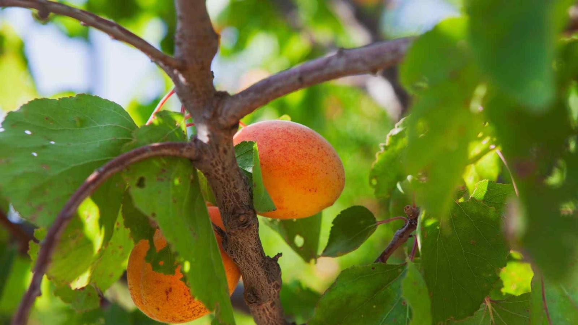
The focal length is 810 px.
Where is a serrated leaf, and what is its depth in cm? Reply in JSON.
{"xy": [440, 111], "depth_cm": 25.3}
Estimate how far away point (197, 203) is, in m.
0.32
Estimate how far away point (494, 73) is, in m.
0.23
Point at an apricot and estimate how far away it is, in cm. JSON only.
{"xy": [170, 287], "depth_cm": 36.1}
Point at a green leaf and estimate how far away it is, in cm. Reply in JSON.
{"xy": [180, 213], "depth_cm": 30.7}
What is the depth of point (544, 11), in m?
0.23
